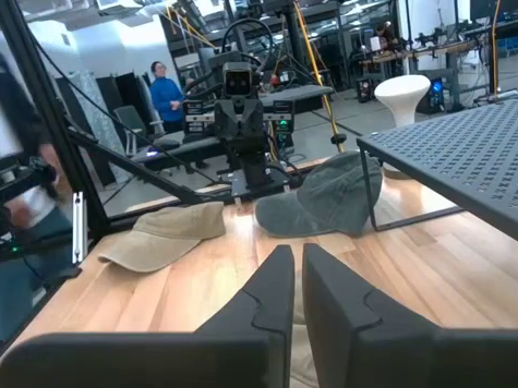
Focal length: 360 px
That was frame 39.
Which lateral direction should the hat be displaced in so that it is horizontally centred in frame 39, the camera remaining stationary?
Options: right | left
right
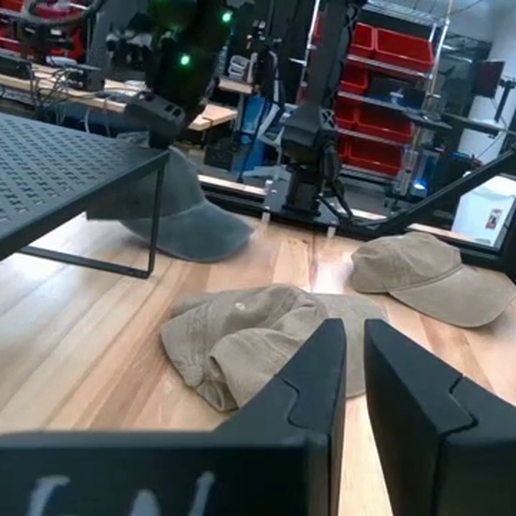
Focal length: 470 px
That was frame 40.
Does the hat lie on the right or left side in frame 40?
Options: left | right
right
